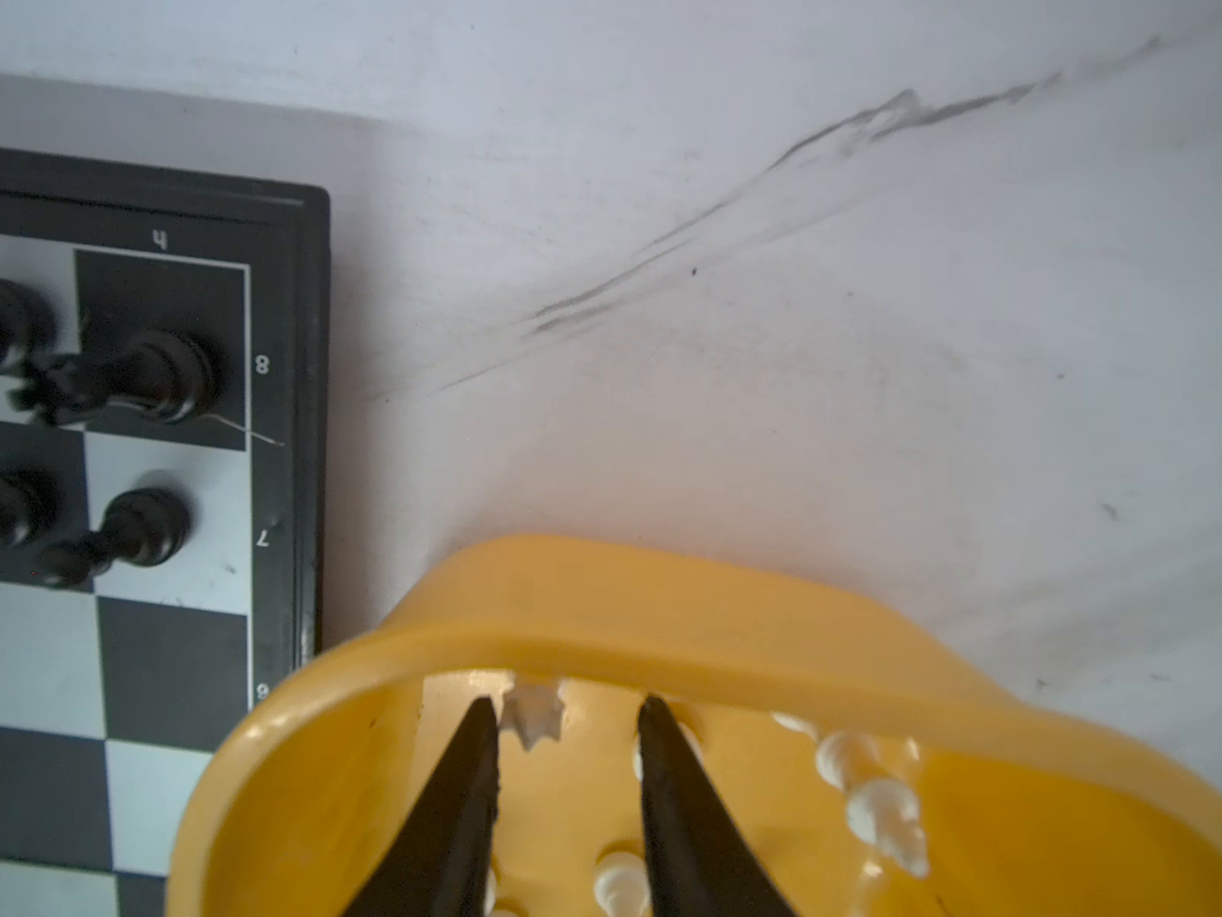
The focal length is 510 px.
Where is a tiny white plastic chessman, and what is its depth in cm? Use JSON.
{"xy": [884, 810], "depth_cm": 9.2}
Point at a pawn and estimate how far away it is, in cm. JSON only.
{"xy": [141, 533], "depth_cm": 10.4}
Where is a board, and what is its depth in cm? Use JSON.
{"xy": [44, 711], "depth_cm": 12.2}
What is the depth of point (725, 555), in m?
0.129
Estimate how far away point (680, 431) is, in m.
0.124
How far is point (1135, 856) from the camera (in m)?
0.085
